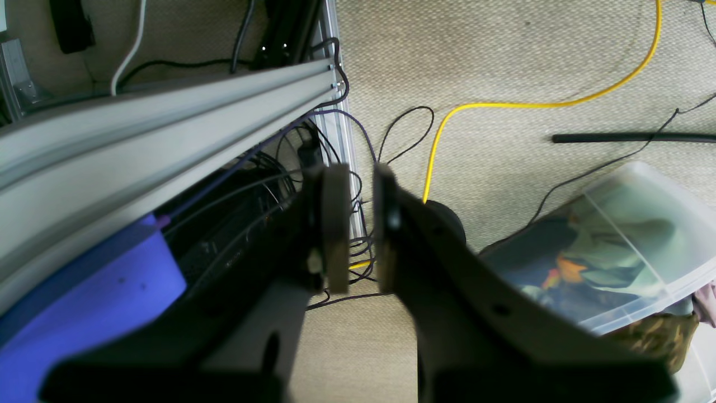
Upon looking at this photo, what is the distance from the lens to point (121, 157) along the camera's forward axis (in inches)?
6.28

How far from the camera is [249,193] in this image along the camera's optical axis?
649 millimetres

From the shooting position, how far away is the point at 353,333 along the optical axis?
3.193ft

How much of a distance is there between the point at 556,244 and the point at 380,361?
2.233 ft

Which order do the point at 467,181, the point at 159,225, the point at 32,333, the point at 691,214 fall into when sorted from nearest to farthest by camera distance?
the point at 32,333
the point at 159,225
the point at 691,214
the point at 467,181

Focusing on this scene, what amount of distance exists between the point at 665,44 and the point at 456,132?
36.2 cm

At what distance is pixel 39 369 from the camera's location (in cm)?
12.0

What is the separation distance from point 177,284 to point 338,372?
3.500 ft

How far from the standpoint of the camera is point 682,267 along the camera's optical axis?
435 millimetres

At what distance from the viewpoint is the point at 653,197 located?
0.525 metres

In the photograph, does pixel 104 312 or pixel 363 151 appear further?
pixel 363 151

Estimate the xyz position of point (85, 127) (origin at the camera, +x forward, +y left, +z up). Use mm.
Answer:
(146, 131, 36)

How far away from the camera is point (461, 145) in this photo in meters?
0.638

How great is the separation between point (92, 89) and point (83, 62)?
0.062m

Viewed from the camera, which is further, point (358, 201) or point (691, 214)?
point (358, 201)

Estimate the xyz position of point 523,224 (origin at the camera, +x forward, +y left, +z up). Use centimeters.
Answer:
(69.9, -37.8, -5.1)

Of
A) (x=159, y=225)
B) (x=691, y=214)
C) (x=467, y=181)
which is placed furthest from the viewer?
(x=467, y=181)

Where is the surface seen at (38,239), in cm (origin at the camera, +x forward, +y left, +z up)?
(12.6, 13.4, -1.6)

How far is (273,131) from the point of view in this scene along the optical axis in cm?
32.9

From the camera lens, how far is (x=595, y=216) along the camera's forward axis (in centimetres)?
58.5

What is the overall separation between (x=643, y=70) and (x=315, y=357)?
113.8 cm

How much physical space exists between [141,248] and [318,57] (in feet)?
1.602

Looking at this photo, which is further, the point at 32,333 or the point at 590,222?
the point at 590,222
